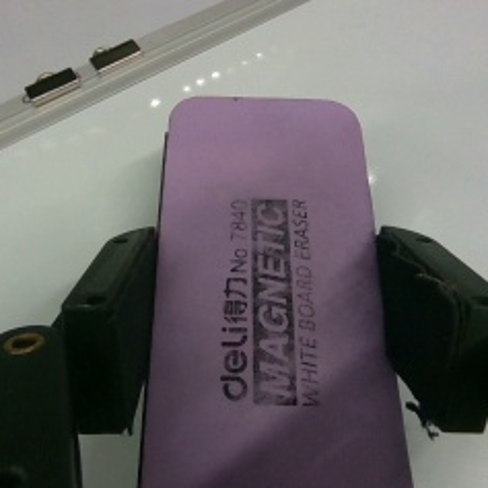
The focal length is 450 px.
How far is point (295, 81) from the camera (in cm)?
16.1
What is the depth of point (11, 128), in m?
0.16
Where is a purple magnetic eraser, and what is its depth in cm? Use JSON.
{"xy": [274, 421], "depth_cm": 7.8}
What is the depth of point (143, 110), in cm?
15.8
